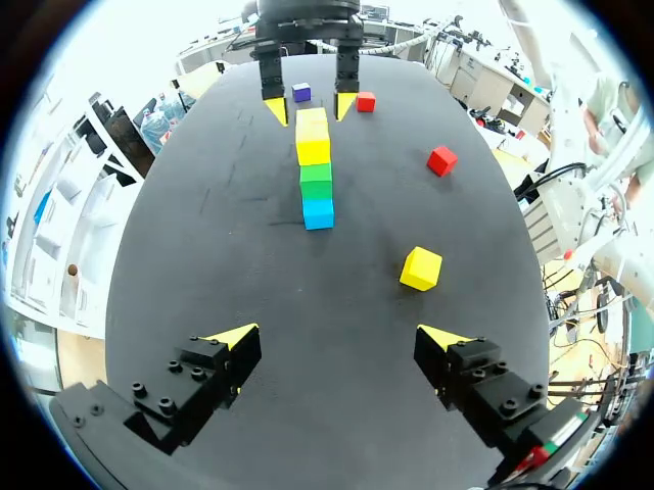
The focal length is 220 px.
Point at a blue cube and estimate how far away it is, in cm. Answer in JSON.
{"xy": [317, 209], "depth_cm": 21.3}
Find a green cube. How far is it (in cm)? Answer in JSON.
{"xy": [314, 176], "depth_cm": 19.2}
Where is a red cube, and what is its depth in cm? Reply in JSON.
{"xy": [441, 162], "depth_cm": 25.8}
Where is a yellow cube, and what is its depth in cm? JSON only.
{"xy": [421, 271], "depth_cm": 19.2}
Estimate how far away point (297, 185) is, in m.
0.26
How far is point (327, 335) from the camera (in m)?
0.20
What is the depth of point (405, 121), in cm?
32.8
